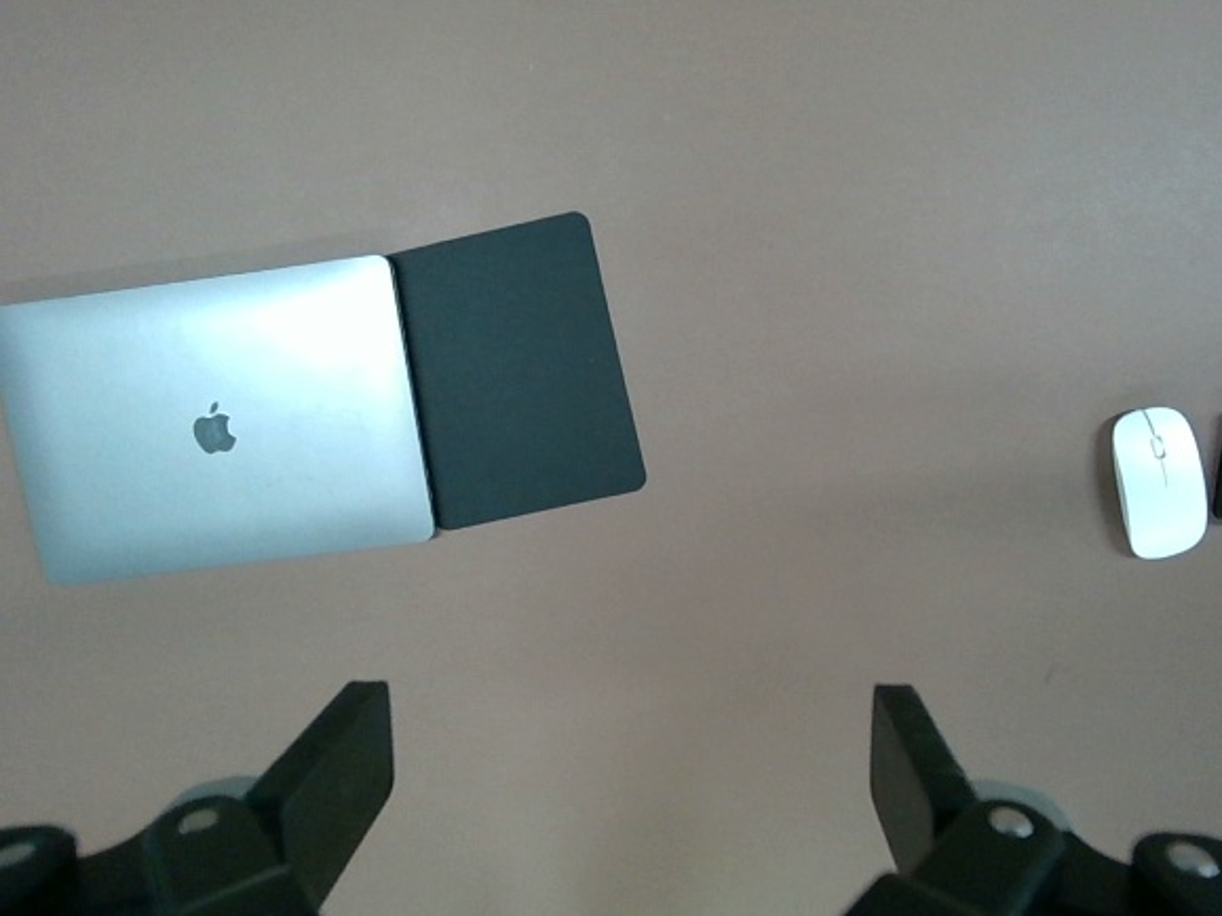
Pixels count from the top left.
If the centre marker had to be moved to sit on the silver laptop, should the marker go right or left? Format: JSON
Answer:
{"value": "left"}
Sliding the camera sideways to get the white mouse out of the shot quickest, which way should it move, right or left? Format: JSON
Answer:
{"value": "left"}
Which edge of the image, left or right, should be trimmed inward to remove the white mouse while keeping the silver laptop? Format: JSON
Answer:
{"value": "right"}
